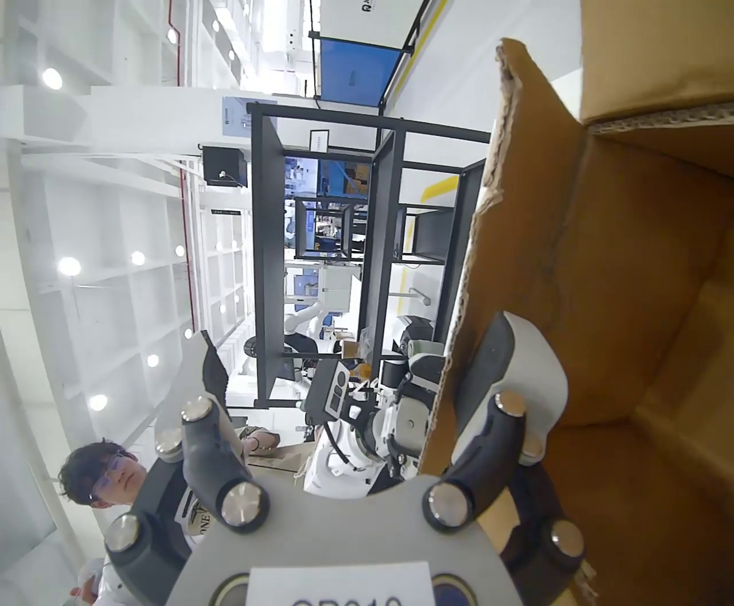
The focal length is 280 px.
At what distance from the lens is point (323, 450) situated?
1.467 feet

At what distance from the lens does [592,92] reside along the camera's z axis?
0.405 ft

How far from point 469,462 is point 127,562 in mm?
80

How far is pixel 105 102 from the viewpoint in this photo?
3296mm

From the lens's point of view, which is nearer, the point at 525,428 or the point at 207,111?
the point at 525,428

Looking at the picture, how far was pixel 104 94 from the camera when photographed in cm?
327.1

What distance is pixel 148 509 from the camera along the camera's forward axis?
69 millimetres

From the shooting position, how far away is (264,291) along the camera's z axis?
0.72 meters

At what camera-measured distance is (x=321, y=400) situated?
29.5 centimetres

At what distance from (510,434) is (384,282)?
2.282 feet

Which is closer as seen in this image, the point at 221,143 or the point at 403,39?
the point at 403,39

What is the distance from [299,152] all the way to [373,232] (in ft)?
1.29

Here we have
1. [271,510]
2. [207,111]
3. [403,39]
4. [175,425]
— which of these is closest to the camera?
[271,510]

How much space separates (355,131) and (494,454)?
4.50 metres

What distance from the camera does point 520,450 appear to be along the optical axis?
0.07m

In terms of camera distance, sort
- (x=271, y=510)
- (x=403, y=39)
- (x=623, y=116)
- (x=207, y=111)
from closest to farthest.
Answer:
1. (x=271, y=510)
2. (x=623, y=116)
3. (x=403, y=39)
4. (x=207, y=111)

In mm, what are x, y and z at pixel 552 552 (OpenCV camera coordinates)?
(46, 58, 60)

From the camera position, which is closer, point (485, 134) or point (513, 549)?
point (513, 549)

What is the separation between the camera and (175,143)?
3608 mm

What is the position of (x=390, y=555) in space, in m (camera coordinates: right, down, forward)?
(0.006, 0.047, 0.050)

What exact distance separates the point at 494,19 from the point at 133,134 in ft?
14.10

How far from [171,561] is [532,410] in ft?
0.32

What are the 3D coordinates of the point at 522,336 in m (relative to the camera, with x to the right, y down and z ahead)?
(0.050, 0.011, 0.083)
